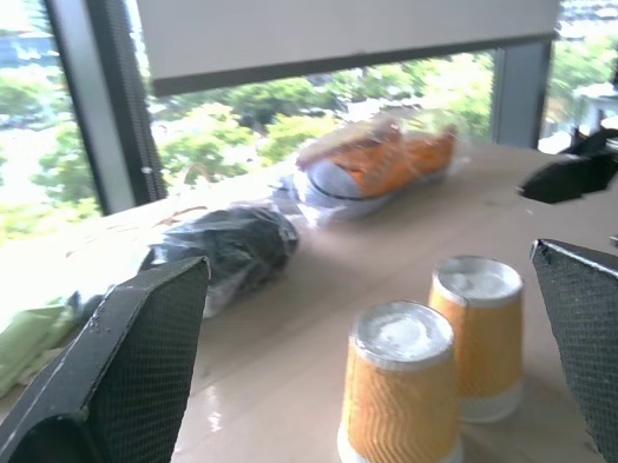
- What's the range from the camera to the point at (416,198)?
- 628 millimetres
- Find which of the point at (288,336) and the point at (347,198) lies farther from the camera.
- the point at (347,198)
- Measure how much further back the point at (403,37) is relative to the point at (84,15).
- 224 millimetres
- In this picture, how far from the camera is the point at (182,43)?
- 760 millimetres
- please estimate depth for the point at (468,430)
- 274 millimetres
